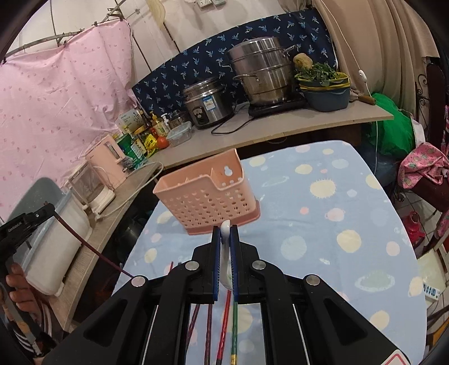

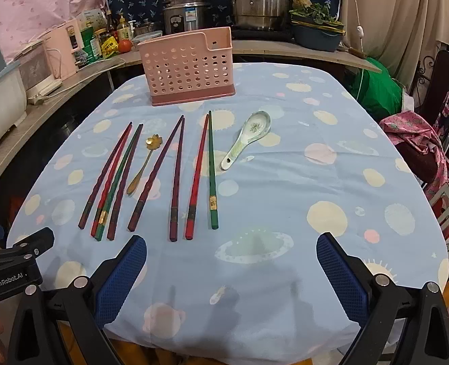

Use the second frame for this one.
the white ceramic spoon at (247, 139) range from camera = 0.305 metres
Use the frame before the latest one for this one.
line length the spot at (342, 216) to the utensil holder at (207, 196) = 0.263 metres
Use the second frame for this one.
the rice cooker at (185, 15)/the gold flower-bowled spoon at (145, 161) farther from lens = the rice cooker
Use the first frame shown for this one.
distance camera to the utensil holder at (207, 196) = 0.328 metres
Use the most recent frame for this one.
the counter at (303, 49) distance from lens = 0.658 metres
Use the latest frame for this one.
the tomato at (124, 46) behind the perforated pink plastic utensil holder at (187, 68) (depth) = 0.433 metres
